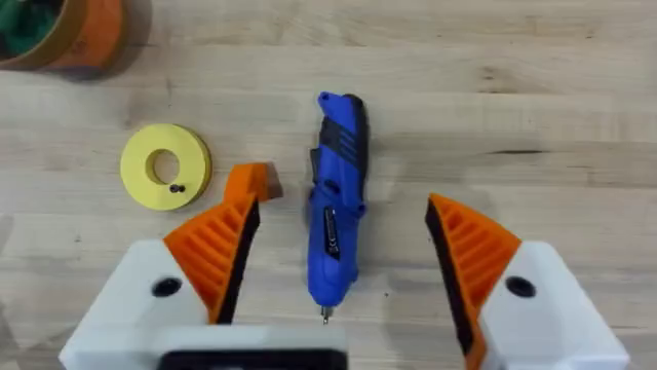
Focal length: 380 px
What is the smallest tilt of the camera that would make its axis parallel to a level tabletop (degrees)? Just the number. 85
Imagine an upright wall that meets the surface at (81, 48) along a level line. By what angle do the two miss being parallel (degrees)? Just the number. 4
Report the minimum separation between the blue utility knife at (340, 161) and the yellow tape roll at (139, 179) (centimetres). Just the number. 10.4
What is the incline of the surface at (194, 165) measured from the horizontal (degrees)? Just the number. 1
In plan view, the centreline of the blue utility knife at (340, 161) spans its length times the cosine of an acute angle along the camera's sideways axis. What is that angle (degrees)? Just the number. 88
